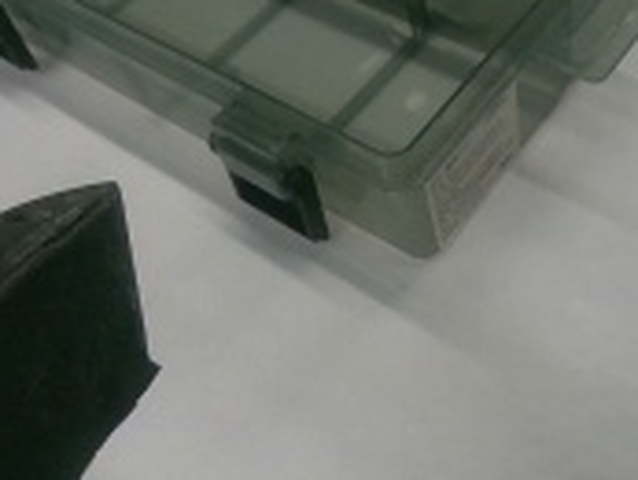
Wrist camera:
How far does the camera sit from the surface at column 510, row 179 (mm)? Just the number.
195
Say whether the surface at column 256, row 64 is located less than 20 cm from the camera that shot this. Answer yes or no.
No
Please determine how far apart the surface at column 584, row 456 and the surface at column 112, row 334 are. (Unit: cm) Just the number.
10.3
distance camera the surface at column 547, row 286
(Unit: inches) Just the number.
6.9
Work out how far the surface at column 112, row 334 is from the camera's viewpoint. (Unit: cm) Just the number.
9.0
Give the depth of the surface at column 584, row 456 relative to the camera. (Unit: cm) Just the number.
15.3
